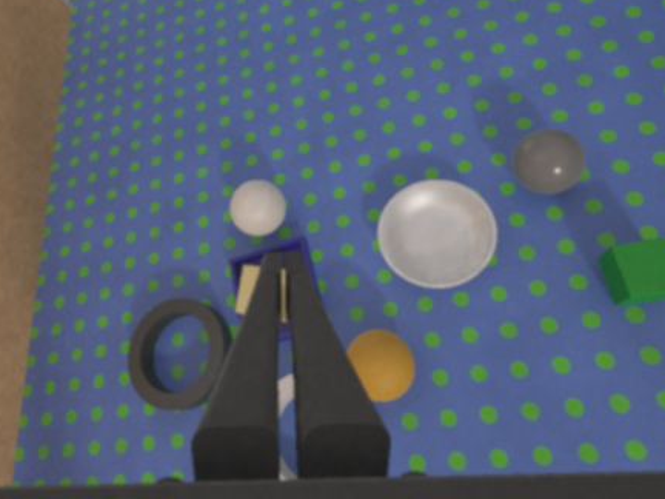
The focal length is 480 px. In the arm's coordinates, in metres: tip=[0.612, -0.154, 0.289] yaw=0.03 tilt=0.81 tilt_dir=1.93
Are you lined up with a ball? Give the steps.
Ball: pixel (382, 364)
Where the gripper would land if it went straight down: (382, 347)
Gap right in the image ≈ 0.000 m
Gap up in the image ≈ -0.012 m
Image right, in the arm's axes = (cos(yaw), sin(yaw)) = (cos(0.03), sin(0.03)) = (1.000, 0.030)
Image up, in the arm's axes = (-sin(yaw), cos(yaw)) = (-0.030, 1.000)
Move = gap right × image right + gap up × image up = 0.000 × (1.000, 0.030) + (-0.012) × (-0.030, 1.000) = (0.000, -0.012) m
Target = tip + move = (0.612, -0.154) + (0.000, -0.012) = (0.612, -0.166) m
Distance to move = √(0.000² + (-0.012)²) = 0.012 m
Lined up (within 0.02 m)? 0.012 < 0.02, so yes
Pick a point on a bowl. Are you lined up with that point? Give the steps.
Bowl: pixel (437, 233)
Where the gripper would land if it went straight down: (382, 347)
Gap right in the image ≈ 0.055 m
Gap up in the image ≈ 0.105 m
Image right, in the arm's axes = (cos(yaw), sin(yaw)) = (cos(0.03), sin(0.03)) = (1.000, 0.030)
Image up, in the arm's axes = (-sin(yaw), cos(yaw)) = (-0.030, 1.000)
Move = gap right × image right + gap up × image up = 0.055 × (1.000, 0.030) + 0.105 × (-0.030, 1.000) = (0.052, 0.107) m
Target = tip + move = (0.612, -0.154) + (0.052, 0.107) = (0.664, -0.047) m
Distance to move = √(0.052² + 0.107²) = 0.119 m
Lined up (within 0.02 m)? 0.119 ≥ 0.02, so no
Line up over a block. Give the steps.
Block: pixel (641, 271)
Where the gripper would land if it went straight down: (382, 347)
Gap right in the image ≈ 0.192 m
Gap up in the image ≈ 0.046 m
Image right, in the arm's axes = (cos(yaw), sin(yaw)) = (cos(0.03), sin(0.03)) = (1.000, 0.030)
Image up, in the arm's axes = (-sin(yaw), cos(yaw)) = (-0.030, 1.000)
Move = gap right × image right + gap up × image up = 0.192 × (1.000, 0.030) + 0.046 × (-0.030, 1.000) = (0.191, 0.052) m
Target = tip + move = (0.612, -0.154) + (0.191, 0.052) = (0.803, -0.102) m
Distance to move = √(0.191² + 0.052²) = 0.198 m
Lined up before moving (within 0.02 m)? 0.198 ≥ 0.02, so no
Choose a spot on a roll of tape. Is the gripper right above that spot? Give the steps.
Roll of tape: pixel (147, 348)
Where the gripper would land if it went straight down: (382, 347)
Gap right in the image ≈ -0.242 m
Gap up in the image ≈ 0.014 m
Image right, in the arm's axes = (cos(yaw), sin(yaw)) = (cos(0.03), sin(0.03)) = (1.000, 0.030)
Image up, in the arm's axes = (-sin(yaw), cos(yaw)) = (-0.030, 1.000)
Move = gap right × image right + gap up × image up = -0.242 × (1.000, 0.030) + 0.014 × (-0.030, 1.000) = (-0.242, 0.007) m
Target = tip + move = (0.612, -0.154) + (-0.242, 0.007) = (0.370, -0.147) m
Distance to move = √((-0.242)² + 0.007²) = 0.242 m
Lined up (within 0.02 m)? 0.242 ≥ 0.02, so no
